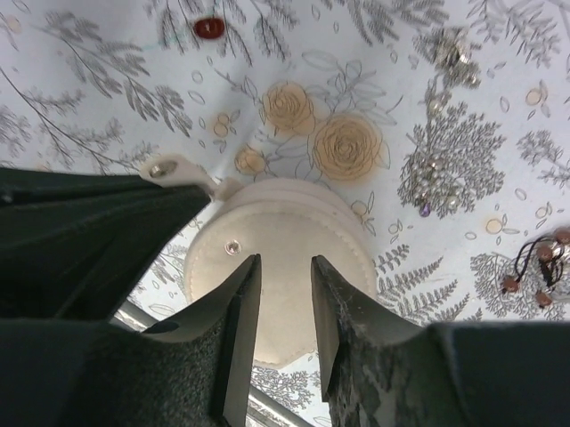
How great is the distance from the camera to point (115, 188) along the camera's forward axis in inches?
5.18

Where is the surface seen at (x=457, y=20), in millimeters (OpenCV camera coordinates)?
(86, -100, 175)

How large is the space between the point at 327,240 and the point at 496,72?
0.413 feet

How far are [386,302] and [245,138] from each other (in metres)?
0.14

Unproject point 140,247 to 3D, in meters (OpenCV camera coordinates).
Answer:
(-0.063, 0.013, 0.147)

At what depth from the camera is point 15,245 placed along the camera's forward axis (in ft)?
0.33

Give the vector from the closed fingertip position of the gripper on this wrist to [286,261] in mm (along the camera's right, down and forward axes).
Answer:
(0, 3, 20)

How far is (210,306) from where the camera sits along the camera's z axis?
0.09m

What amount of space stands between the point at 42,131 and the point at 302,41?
17.7 cm

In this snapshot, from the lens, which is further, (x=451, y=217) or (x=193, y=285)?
(x=451, y=217)

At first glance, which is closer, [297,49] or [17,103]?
[297,49]

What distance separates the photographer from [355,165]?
20.4cm

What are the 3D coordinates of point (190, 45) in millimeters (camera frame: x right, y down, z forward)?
(-56, -98, 197)

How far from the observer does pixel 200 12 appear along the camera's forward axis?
0.19 metres

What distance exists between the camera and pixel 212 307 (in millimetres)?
87

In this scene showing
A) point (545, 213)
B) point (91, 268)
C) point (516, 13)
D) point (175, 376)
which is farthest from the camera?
point (545, 213)

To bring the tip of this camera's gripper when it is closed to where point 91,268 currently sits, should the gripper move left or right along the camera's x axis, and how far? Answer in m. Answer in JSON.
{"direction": "left", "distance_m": 0.074}

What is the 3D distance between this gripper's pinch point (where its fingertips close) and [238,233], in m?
0.03

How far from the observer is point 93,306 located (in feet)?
0.47

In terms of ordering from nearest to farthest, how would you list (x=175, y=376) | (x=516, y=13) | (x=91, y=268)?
(x=175, y=376) < (x=91, y=268) < (x=516, y=13)

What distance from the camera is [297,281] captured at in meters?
0.17

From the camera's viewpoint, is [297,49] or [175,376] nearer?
[175,376]

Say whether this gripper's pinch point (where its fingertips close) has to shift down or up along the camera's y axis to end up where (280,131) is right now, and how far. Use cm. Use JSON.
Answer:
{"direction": "up", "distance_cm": 6.9}

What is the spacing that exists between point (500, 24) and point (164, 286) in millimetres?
256

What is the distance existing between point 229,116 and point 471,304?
7.51 inches

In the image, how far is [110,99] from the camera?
213 mm

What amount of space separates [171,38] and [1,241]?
14.8 centimetres
